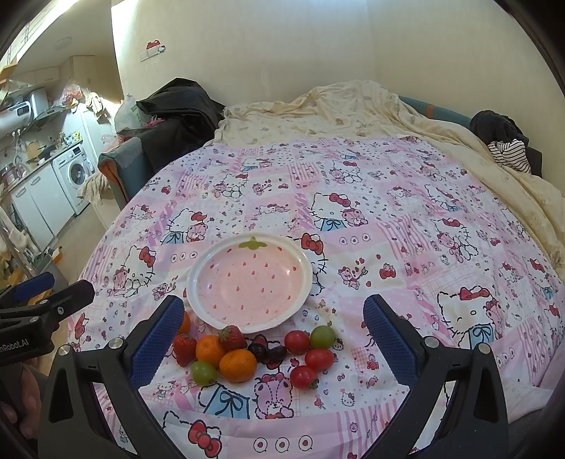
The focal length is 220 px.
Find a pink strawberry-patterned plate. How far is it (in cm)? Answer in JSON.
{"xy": [250, 281], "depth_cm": 35.5}
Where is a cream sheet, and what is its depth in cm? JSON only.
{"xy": [354, 109], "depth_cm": 117.0}
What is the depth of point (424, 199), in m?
0.44
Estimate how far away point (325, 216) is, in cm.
43.8
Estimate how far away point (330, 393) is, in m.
0.19
